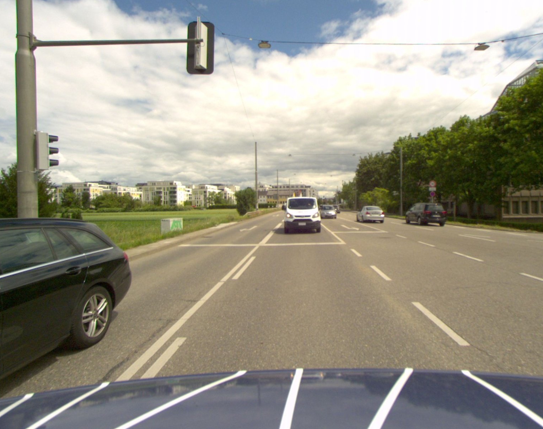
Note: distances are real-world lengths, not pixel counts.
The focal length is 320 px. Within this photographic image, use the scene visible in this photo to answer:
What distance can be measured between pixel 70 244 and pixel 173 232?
12292 mm

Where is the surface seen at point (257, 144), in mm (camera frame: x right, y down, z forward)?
(-1682, -10341, 47885)

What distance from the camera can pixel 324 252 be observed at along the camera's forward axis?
10.8 m

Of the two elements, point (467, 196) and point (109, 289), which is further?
point (467, 196)

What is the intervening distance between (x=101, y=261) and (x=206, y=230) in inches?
595

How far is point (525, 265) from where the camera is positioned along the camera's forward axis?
8.11m

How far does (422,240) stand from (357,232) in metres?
4.42

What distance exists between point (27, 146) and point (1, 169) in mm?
17439

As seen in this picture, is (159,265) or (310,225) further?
(310,225)

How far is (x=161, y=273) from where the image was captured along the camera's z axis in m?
8.45

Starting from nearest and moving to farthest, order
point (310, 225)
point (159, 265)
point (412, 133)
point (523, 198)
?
point (159, 265)
point (310, 225)
point (523, 198)
point (412, 133)

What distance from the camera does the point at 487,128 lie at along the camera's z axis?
1159 inches

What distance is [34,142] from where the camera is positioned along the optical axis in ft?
25.4

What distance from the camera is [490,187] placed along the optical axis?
28.9 m

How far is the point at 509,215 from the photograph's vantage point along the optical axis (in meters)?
39.2

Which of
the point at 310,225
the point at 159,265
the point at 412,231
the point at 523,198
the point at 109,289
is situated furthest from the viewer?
the point at 523,198

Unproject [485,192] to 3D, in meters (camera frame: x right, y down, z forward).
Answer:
(23.20, -2.38, 32.78)

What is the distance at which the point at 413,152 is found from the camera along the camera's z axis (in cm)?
4656

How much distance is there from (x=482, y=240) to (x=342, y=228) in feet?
29.8

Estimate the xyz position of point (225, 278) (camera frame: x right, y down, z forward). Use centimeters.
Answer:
(-102, 148, 774)

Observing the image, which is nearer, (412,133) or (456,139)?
(456,139)

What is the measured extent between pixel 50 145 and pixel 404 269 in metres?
8.88

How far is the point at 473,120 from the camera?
32.1 metres
